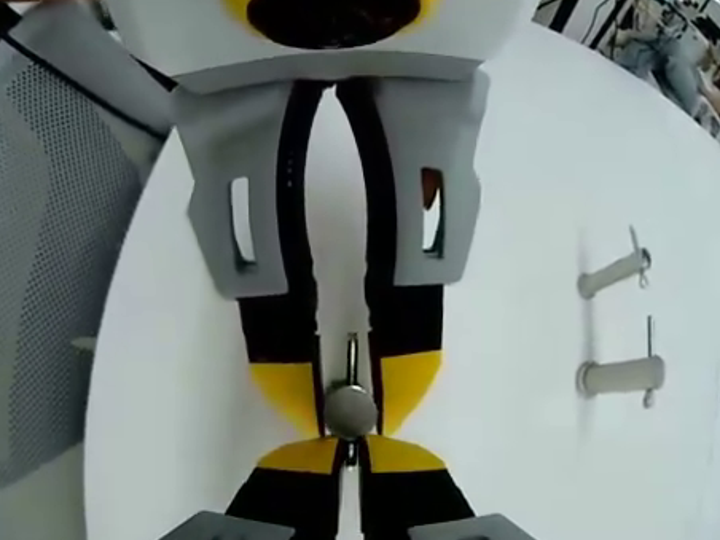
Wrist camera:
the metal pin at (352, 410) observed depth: 4.5 in
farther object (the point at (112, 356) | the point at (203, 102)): the point at (112, 356)
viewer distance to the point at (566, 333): 7.6 in
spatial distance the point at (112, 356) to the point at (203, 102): 6.9 in
